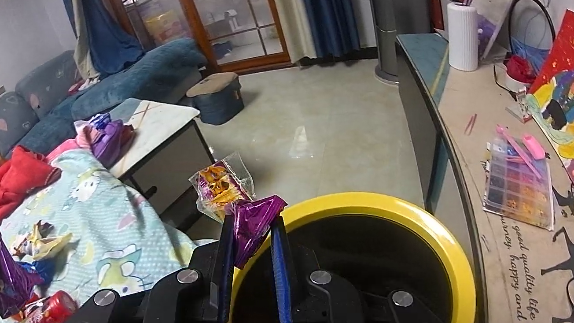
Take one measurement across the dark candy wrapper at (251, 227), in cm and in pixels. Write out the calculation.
Physical size ≈ 1.6 cm
Edge pixels: (234, 216), (265, 236)
Size in pixels = √((265 − 234)² + (236 − 216)²) = 37 px
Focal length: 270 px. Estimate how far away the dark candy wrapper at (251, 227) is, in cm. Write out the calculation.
Depth = focal length × physical size / size in pixels = 270 × 1.6 / 37 = 11.7 cm
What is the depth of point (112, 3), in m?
2.20
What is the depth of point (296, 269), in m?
0.08
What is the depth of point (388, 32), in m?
1.31
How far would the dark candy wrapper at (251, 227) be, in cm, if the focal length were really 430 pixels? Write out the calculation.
Depth = focal length × physical size / size in pixels = 430 × 1.6 / 37 = 18.6 cm
